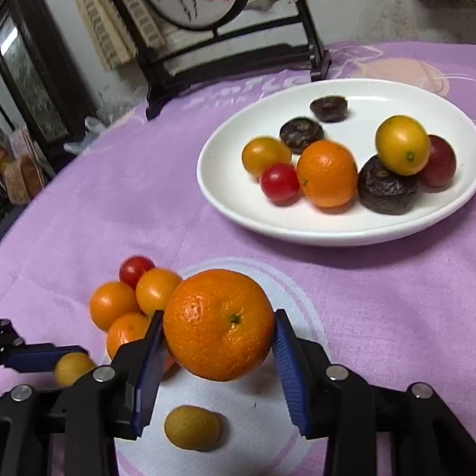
From the lens, the white plate near x=227, y=186 is about 25 centimeters away.
The estimated depth of the small yellow-green round fruit near x=192, y=428 from the camera is 12 centimeters.
Looking through the camera, the small orange fruit near x=219, y=316 is about 10 centimeters away.
